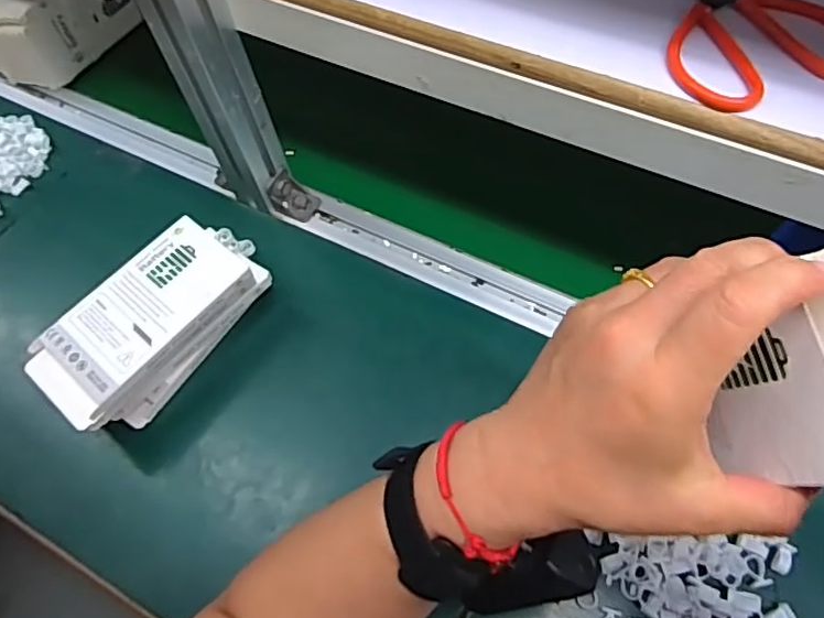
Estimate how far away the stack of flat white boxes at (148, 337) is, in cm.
49.0
